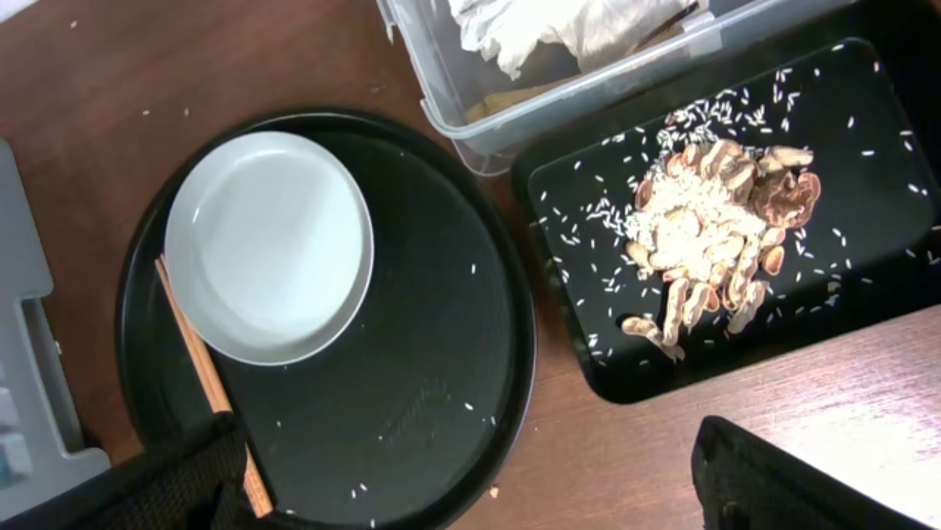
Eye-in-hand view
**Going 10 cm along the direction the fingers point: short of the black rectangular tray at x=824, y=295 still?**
yes

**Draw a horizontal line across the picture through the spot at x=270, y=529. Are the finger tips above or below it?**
In the picture, the finger tips are above the spot at x=270, y=529.

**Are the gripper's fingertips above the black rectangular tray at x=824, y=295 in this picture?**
No.

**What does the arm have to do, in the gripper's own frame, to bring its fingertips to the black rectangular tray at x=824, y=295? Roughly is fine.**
Move the gripper 24 cm right, 8 cm down and 22 cm forward.

